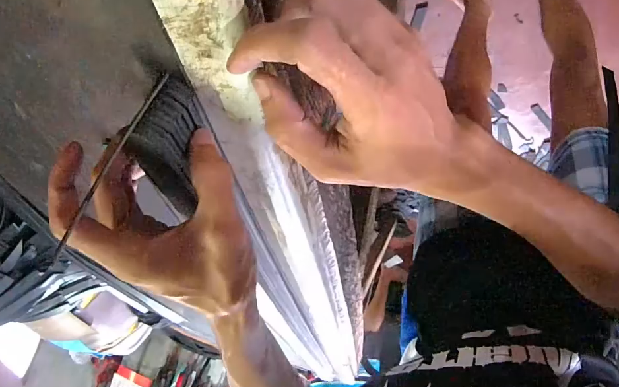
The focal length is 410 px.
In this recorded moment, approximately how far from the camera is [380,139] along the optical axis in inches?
7.29

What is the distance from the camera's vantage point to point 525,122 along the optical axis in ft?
3.915

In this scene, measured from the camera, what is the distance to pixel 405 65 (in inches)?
6.97

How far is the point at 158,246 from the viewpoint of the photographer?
0.202m

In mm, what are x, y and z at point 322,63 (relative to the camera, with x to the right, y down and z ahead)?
(5, -51, 153)

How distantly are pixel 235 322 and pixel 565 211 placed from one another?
22.5 centimetres

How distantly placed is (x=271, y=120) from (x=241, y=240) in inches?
2.71

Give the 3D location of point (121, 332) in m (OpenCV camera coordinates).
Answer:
(-0.682, 0.521, 1.318)

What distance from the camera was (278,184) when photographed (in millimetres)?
283

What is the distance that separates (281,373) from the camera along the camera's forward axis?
0.313 meters

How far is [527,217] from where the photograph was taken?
9.28 inches

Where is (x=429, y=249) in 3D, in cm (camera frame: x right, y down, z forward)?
(16.4, 7.8, 53.7)

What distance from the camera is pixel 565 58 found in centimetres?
52.9

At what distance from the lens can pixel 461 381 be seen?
274mm
